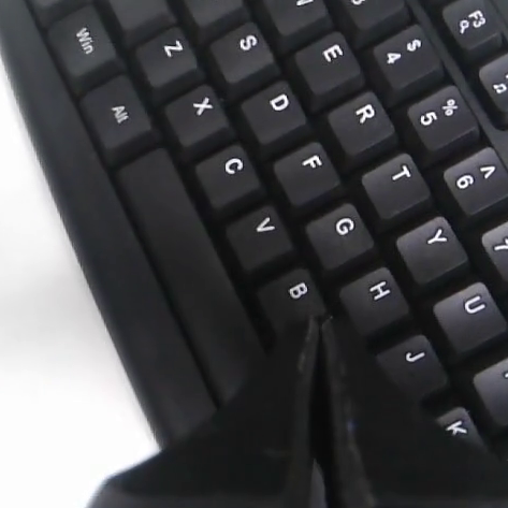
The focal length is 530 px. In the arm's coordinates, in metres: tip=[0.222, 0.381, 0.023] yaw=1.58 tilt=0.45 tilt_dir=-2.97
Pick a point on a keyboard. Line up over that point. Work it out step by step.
Keyboard: at (410, 169)
Going straight down, the gripper lands at: (322, 374)
Offset right in the picture ~ 0.022 m
Offset up in the picture ~ 0.053 m
Picture right, in the arm's axes = (cos(yaw), sin(yaw)) = (cos(1.58), sin(1.58)) = (-0.009, 1.000)
Picture up, in the arm's axes = (-sin(yaw), cos(yaw)) = (-1.000, -0.009)
Move = offset right * picture right + offset up * picture up = 0.022 * (-0.009, 1.000) + 0.053 * (-1.000, -0.009) = (-0.053, 0.022) m
Target = tip + move = (0.222, 0.381) + (-0.053, 0.022) = (0.169, 0.403) m
Distance to move = sqrt((-0.053)**2 + 0.022**2) = 0.057 m
Lined up to begin with (within 0.02 m)? 0.057 >= 0.02, so no
